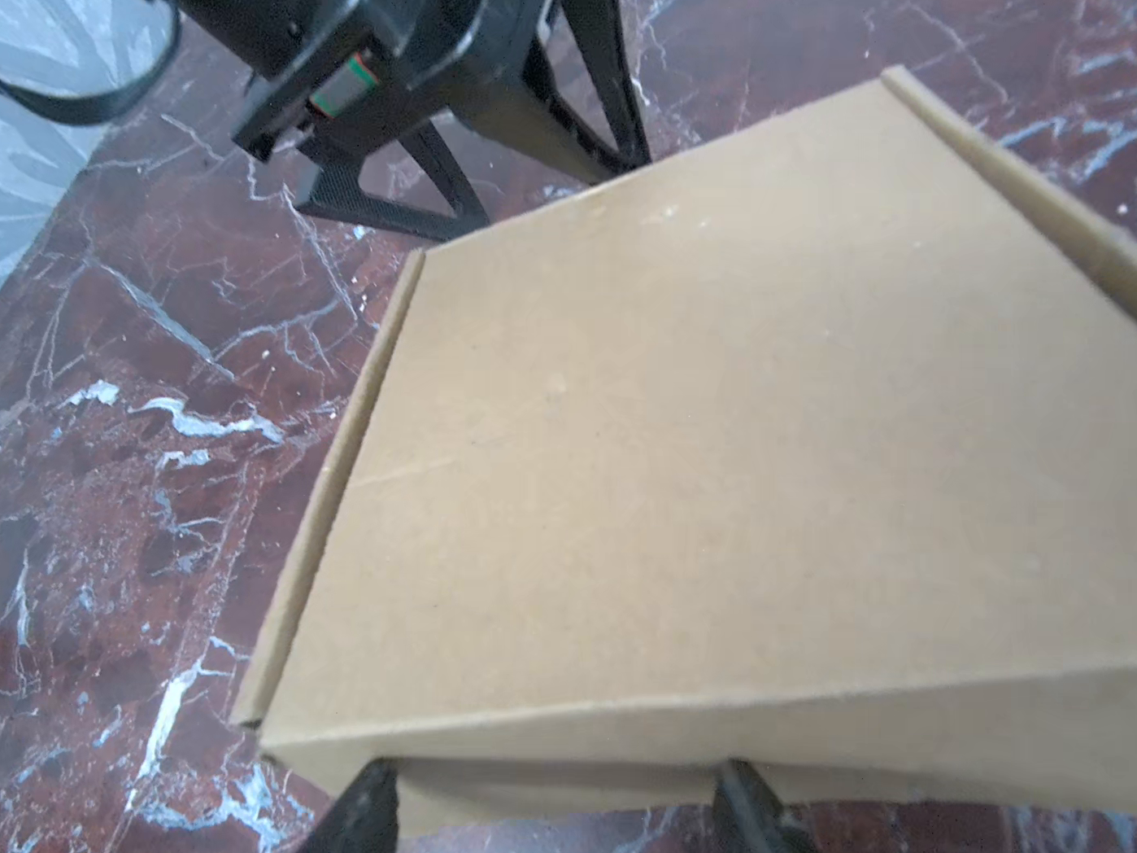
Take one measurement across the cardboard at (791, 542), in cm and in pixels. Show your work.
True size ≈ 16.2 cm
Opposite edges: (791, 113), (792, 799)
Size in the image = √((792 − 791)² + (799 − 113)²) = 686 px
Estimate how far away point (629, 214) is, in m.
0.159
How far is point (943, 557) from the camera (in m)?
0.078
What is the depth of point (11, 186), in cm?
50.5
